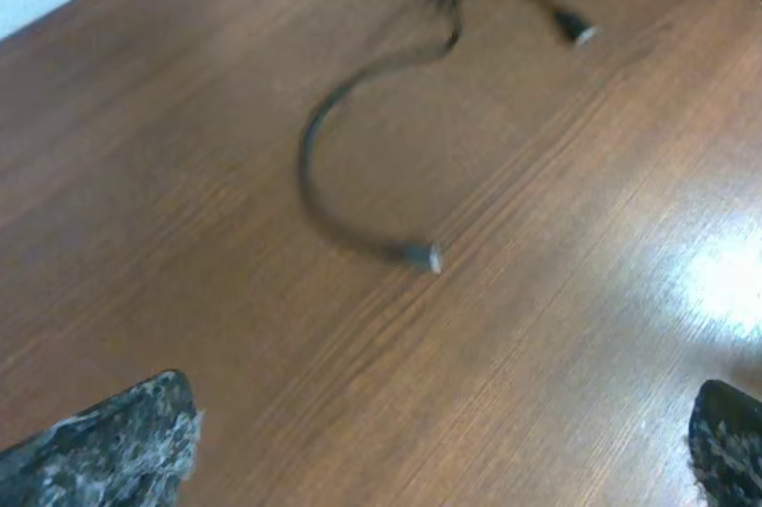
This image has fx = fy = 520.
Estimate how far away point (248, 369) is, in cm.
35.6
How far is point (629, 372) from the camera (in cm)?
39.0
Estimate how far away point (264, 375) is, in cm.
35.6
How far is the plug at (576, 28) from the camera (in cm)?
54.5
